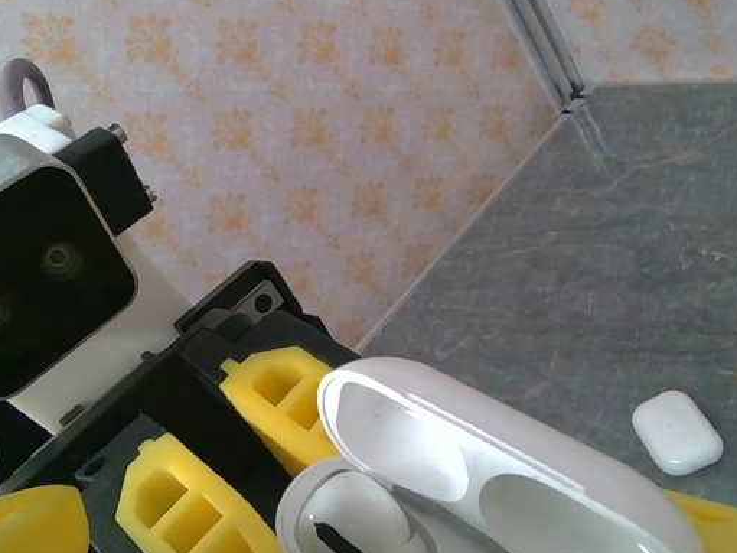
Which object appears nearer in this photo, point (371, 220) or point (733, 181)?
point (733, 181)

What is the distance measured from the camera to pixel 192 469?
0.114 m

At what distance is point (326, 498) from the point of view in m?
0.087

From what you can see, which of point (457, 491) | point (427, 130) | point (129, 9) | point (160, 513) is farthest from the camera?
point (427, 130)

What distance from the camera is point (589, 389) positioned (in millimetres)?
480

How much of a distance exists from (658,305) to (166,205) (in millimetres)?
511

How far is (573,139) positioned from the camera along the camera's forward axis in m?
0.729

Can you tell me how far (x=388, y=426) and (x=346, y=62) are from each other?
2.183 ft

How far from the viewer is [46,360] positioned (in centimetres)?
12.1

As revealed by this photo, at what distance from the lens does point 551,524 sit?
2.91 inches

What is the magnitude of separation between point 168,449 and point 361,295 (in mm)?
669

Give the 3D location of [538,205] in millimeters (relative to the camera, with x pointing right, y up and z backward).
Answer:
(202, 83, -682)

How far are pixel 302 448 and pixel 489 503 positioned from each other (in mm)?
49

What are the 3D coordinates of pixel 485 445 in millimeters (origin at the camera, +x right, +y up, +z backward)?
(16, -23, -75)

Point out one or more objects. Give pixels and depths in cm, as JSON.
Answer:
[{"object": "open case", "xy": [514, 513], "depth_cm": 7.7}]

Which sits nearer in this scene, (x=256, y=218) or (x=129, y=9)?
(x=129, y=9)

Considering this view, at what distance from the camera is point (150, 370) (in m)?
0.141

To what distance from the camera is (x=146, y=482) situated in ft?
0.373
